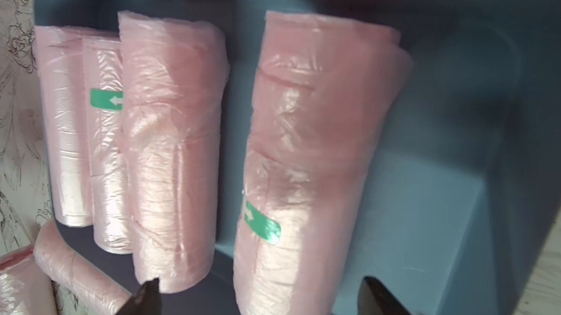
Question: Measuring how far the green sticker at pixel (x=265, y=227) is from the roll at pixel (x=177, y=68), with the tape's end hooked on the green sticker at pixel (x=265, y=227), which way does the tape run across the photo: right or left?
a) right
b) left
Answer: b

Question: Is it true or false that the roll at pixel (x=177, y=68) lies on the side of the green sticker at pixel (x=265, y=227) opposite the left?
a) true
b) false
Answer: b

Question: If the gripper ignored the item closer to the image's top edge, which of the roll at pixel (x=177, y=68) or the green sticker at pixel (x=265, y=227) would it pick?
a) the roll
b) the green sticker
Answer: b

